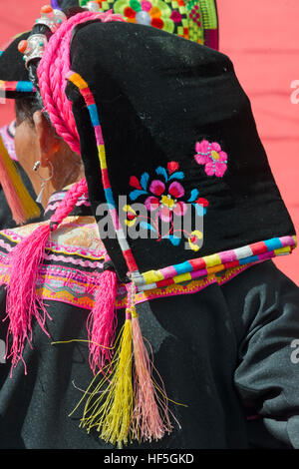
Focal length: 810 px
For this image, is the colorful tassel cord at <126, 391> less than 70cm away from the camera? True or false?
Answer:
false
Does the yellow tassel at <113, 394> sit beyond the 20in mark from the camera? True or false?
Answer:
true
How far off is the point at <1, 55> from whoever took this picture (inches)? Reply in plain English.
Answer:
Looking through the camera, the point at <1, 55> is about 44.2in away.
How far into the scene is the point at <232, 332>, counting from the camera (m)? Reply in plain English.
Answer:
The depth of the point at <232, 332> is 1.009m.
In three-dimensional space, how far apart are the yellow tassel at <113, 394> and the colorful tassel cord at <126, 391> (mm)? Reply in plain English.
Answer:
distance from the yellow tassel at <113, 394> to the colorful tassel cord at <126, 391> is roughly 21mm
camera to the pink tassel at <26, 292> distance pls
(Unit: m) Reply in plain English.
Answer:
Along the camera's viewing axis, the pink tassel at <26, 292> is 0.980m out.
